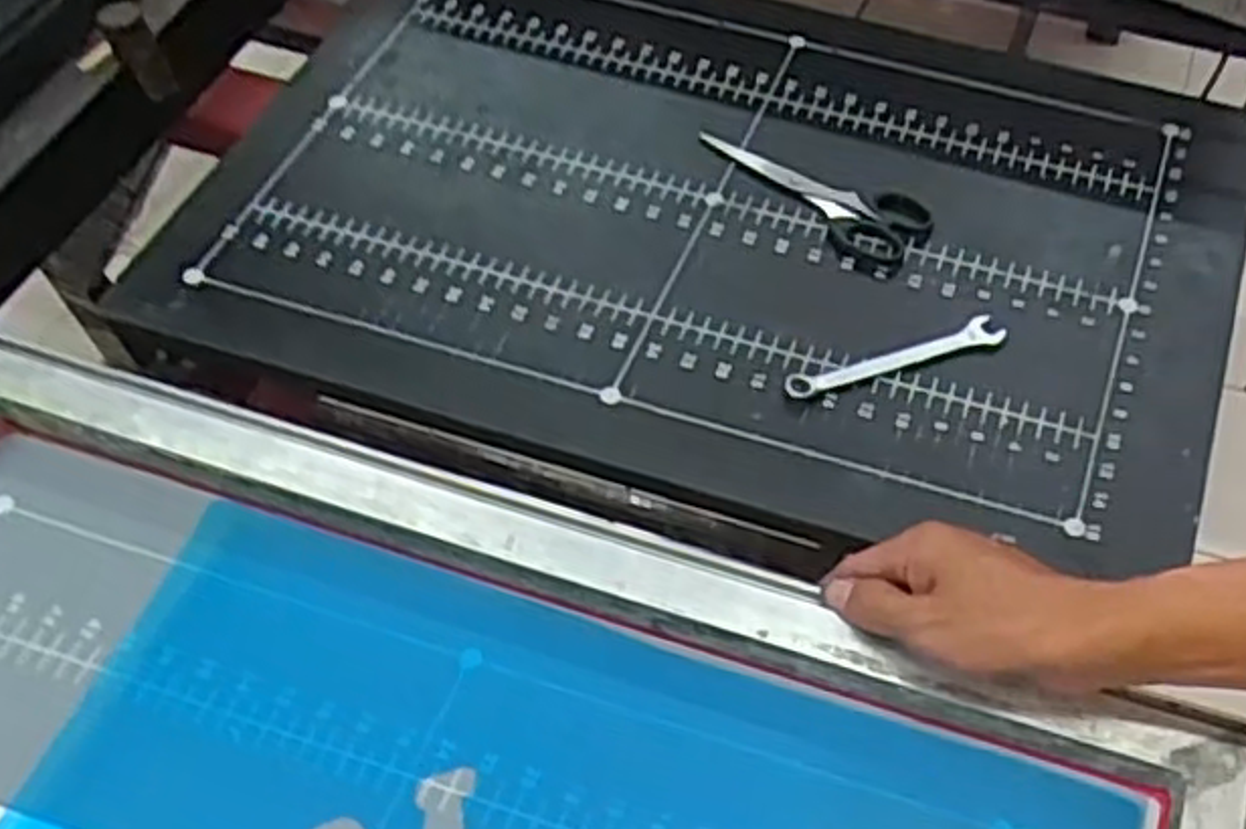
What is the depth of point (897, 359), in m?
0.625
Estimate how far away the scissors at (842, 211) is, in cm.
69.7
